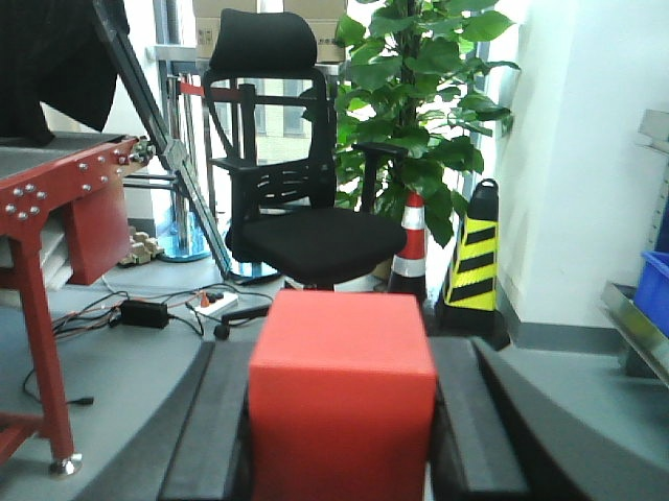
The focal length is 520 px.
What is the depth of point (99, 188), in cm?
134.5
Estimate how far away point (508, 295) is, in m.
1.981
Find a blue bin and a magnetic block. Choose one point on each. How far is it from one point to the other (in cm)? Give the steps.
Blue bin: pixel (653, 293), depth ≈ 143.6 cm
Magnetic block: pixel (344, 397), depth ≈ 8.0 cm
Gap across the image ≈ 88.5 cm
Depth gap = 143.6 - 8.0 = 135.6 cm
Distance = √(gap across the image² + depth gap²) = √(88.5² + 135.6²) = 161.9 cm
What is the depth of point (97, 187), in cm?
133.1
